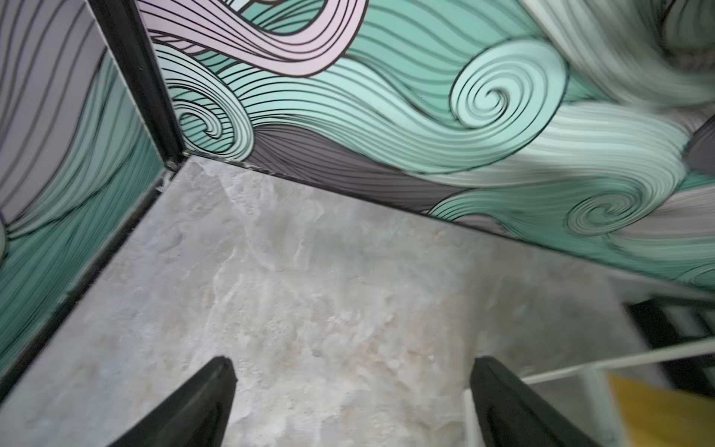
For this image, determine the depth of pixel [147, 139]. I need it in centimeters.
Maybe 34.7 centimeters.
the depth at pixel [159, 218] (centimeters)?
Its depth is about 33.1 centimeters.
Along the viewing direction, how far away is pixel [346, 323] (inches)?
About 12.2 inches.
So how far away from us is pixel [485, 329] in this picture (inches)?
13.6 inches from the camera.
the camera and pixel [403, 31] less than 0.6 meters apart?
yes
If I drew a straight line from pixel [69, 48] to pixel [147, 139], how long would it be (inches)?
I get 4.8 inches.
